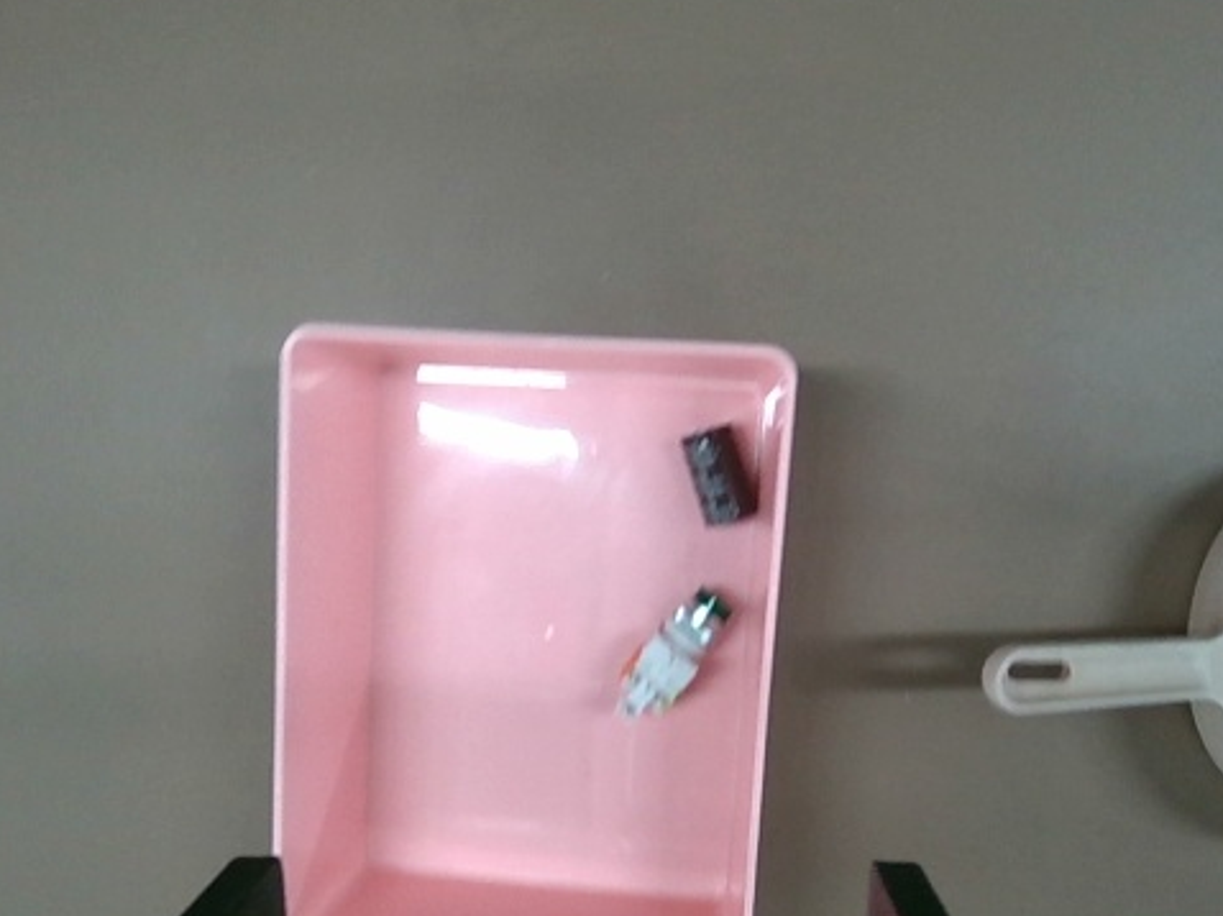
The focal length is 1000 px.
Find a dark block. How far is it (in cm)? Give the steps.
Location: (717, 474)
Opposite edges: (703, 429), (735, 524)
Size in pixels = sqrt((735 - 703)^2 + (524 - 429)^2) = 100 px
Real size: about 5.4 cm
Depth = focal length * real size / size in pixels = 1000 * 5.4 / 100 = 54.0 cm
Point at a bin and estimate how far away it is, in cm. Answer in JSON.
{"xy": [323, 692], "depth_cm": 53.0}
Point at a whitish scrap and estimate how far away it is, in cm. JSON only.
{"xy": [669, 658], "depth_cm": 54.8}
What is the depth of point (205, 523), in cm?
58.3
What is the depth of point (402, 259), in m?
0.560
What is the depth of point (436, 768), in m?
0.586
